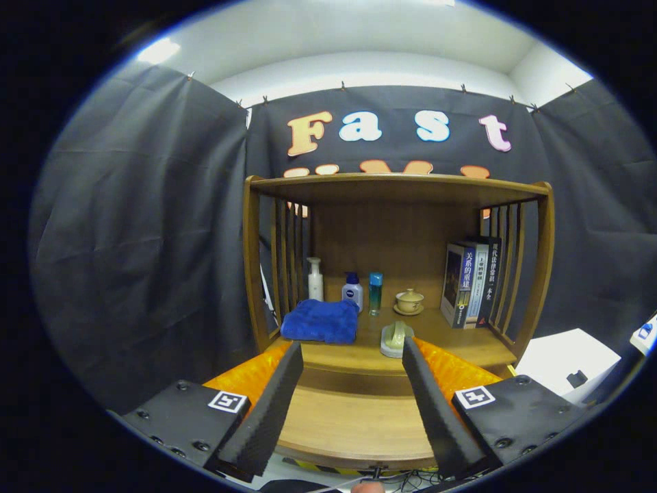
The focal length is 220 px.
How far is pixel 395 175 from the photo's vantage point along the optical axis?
34.4 centimetres

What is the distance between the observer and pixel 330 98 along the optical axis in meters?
1.225

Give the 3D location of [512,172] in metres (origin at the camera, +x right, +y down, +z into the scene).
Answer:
(1.037, -0.512, 0.897)

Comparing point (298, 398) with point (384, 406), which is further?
point (298, 398)

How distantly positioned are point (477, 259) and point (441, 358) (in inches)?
19.31

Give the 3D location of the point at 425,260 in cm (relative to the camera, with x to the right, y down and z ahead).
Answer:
(32.0, 5.2, 69.3)

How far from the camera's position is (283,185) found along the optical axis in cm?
40.5

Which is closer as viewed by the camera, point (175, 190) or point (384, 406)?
point (384, 406)

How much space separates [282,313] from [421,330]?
38.0 centimetres

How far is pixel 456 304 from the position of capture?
1.690 ft

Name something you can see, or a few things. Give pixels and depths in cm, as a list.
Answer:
- white bottle [315,279]: 70.0 cm
- white-and-blue bottle [352,290]: 68.0 cm
- drawer [353,421]: 32.7 cm
- folded blue towel [319,320]: 50.6 cm
- lidded tea cup [409,300]: 62.8 cm

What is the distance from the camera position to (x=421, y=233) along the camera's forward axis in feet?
2.261

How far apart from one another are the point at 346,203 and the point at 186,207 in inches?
31.15

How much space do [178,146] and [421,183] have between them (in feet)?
3.655

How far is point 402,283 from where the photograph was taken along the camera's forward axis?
718 millimetres

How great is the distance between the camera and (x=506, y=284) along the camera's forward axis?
1.386 ft

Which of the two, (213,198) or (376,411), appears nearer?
(376,411)

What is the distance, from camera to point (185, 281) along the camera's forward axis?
881 millimetres
